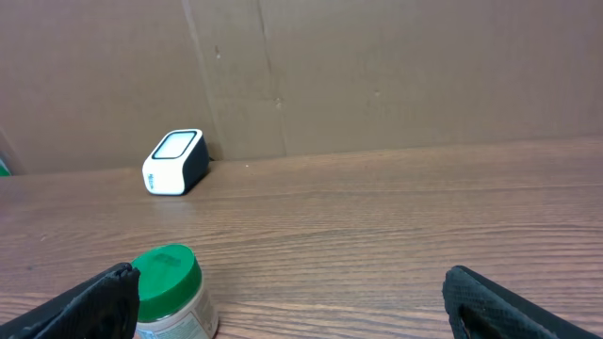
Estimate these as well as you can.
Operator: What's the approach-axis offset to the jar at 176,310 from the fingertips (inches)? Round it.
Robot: Close to 4 in.
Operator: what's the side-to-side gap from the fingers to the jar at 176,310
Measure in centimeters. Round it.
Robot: Around 10 cm to the left.
